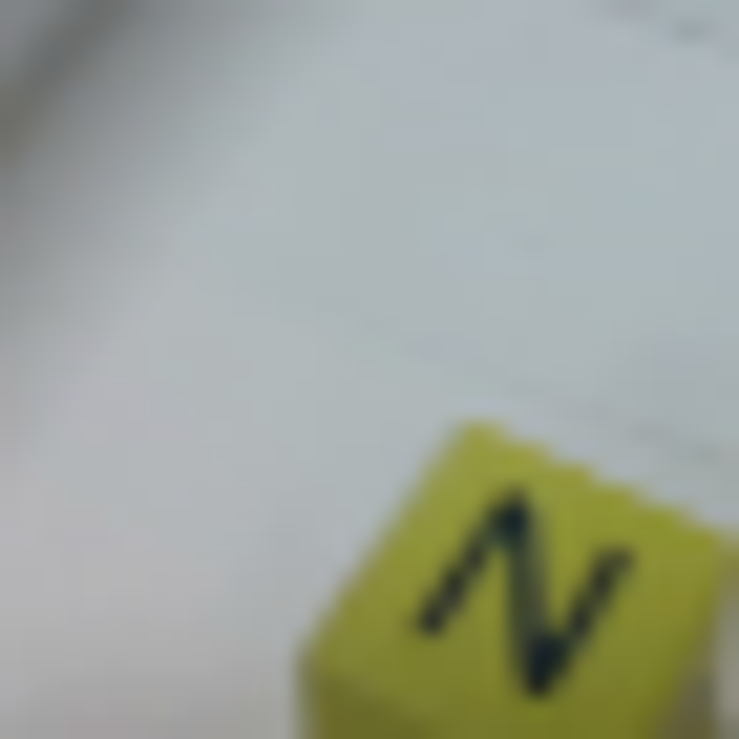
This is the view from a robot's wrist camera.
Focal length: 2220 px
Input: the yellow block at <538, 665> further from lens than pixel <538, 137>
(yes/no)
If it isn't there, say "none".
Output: No
